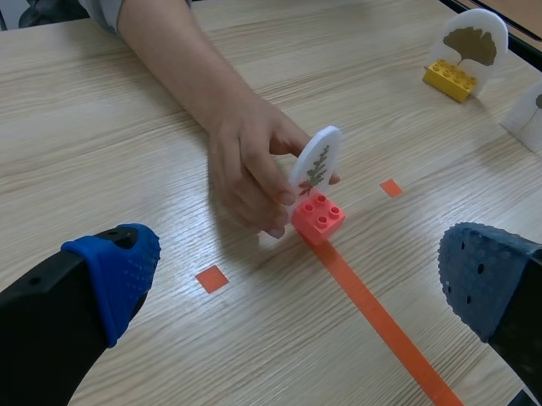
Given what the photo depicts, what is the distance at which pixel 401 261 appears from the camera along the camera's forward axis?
0.363m

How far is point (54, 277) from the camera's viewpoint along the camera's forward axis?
7.8cm

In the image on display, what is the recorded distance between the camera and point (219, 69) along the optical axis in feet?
1.268

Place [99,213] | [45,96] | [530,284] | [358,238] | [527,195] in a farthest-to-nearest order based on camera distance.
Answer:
[527,195], [45,96], [358,238], [99,213], [530,284]

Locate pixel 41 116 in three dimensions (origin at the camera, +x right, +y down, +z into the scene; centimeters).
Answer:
(-22.8, -8.6, 39.0)

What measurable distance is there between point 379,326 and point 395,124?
10.57 inches

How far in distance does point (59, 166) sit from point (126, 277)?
1.010ft

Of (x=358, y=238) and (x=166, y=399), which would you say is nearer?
(x=166, y=399)

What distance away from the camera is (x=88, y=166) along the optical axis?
363 mm

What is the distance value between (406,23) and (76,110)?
0.528m

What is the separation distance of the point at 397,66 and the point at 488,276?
0.538 metres

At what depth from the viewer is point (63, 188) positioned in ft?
1.129

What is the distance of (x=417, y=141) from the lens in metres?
0.475

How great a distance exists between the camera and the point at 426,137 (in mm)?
482

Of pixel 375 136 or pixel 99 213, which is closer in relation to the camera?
pixel 99 213

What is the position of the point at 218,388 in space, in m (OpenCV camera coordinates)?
(-0.037, 0.130, 0.267)

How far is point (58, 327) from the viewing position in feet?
0.255

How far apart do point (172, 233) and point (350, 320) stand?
16.6 cm

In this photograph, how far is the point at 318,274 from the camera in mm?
337

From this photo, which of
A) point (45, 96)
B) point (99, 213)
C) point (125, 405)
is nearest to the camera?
point (125, 405)

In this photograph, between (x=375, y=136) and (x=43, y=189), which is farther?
(x=375, y=136)

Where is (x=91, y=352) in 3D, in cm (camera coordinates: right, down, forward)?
(-4.2, 3.5, 9.0)

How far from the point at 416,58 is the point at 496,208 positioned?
276 mm
